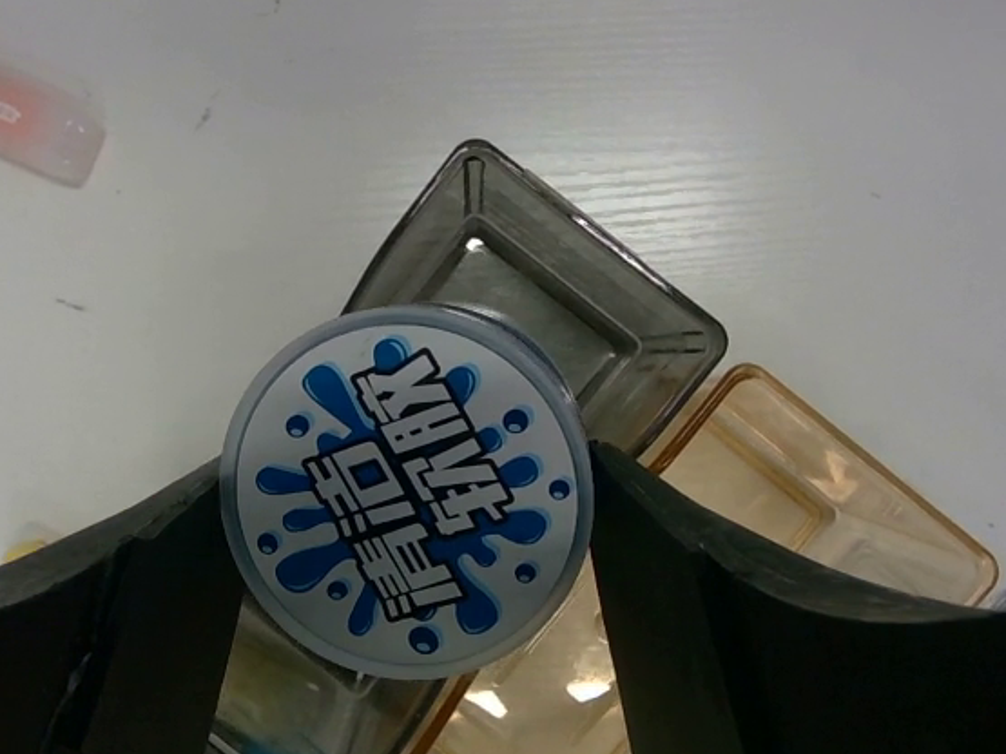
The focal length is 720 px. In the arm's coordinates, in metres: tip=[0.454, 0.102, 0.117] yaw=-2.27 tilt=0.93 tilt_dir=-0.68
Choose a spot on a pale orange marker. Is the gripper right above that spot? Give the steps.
Pale orange marker: at (4, 111)
Going straight down, the gripper lands at: (420, 462)
Offset right in the picture ≈ -0.140 m
Offset up in the picture ≈ 0.110 m
Picture right, in the arm's axes = (cos(yaw), sin(yaw)) = (cos(-2.27), sin(-2.27)) = (-0.644, -0.765)
Picture up, in the arm's axes = (-sin(yaw), cos(yaw)) = (0.765, -0.644)
Move = offset right × picture right + offset up × picture up = -0.140 × (-0.644, -0.765) + 0.110 × (0.765, -0.644) = (0.174, 0.036) m
Goal = tip + move = (0.454, 0.102) + (0.174, 0.036) = (0.628, 0.138) m
Length of the move = √(0.174² + 0.036²) = 0.178 m
Lined up (within 0.02 m)? 0.178 ≥ 0.02, so no
